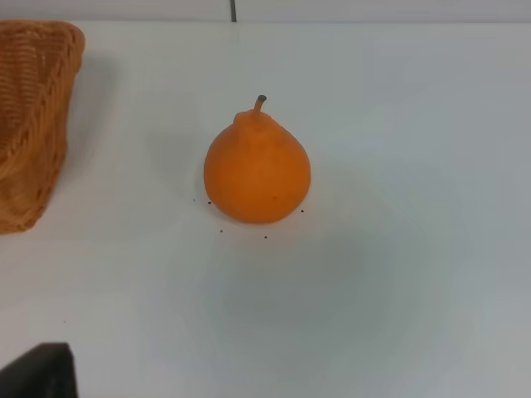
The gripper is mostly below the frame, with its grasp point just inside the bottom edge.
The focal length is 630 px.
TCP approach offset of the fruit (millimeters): 338
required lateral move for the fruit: left
